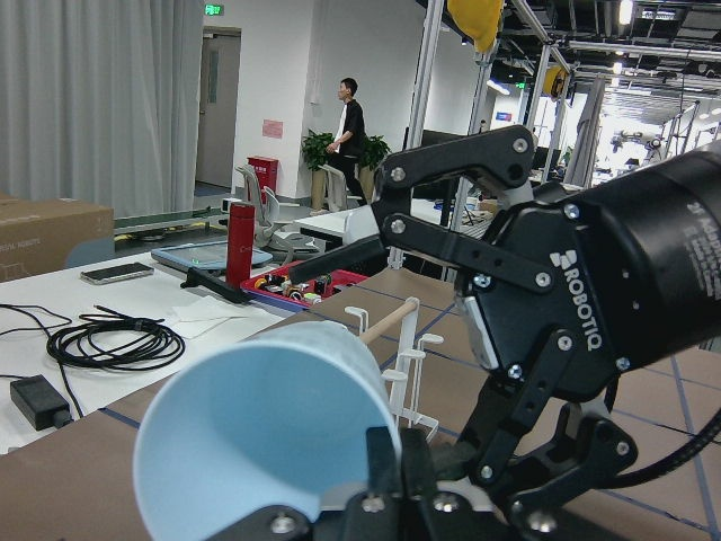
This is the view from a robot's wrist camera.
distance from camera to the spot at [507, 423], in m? 0.196
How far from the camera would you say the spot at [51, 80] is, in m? 3.441
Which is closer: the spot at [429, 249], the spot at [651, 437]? spot at [429, 249]
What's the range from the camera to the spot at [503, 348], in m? 0.198
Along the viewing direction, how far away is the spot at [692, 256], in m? 0.179
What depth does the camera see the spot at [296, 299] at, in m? 1.274
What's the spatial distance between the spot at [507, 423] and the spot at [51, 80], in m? 4.096
